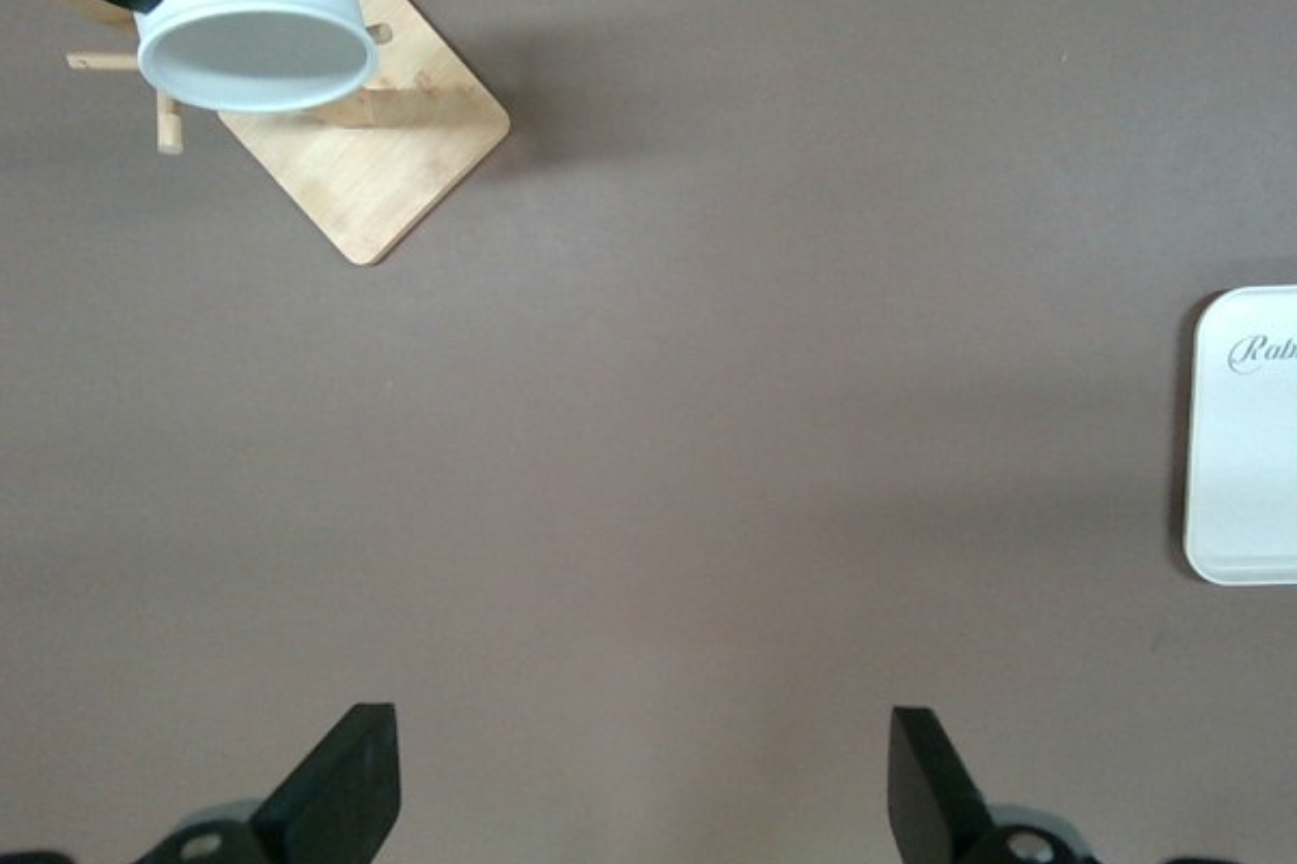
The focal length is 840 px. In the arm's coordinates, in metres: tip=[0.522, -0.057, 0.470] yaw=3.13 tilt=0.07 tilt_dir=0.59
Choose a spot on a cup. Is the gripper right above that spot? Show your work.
Cup: pixel (250, 18)
Where the gripper would land: (719, 437)
Gap right in the picture ~ -0.172 m
Gap up in the picture ~ 0.209 m
Picture right, in the arm's axes = (cos(yaw), sin(yaw)) = (cos(3.13), sin(3.13)) = (-1.000, 0.012)
Picture up, in the arm's axes = (-sin(yaw), cos(yaw)) = (-0.012, -1.000)
Move = gap right * picture right + gap up * picture up = -0.172 * (-1.000, 0.012) + 0.209 * (-0.012, -1.000) = (0.169, -0.211) m
Target = tip + move = (0.522, -0.057) + (0.169, -0.211) = (0.691, -0.268) m
Length of the move = sqrt(0.169**2 + (-0.211)**2) = 0.270 m
Lined up (within 0.02 m)? 0.270 >= 0.02, so no
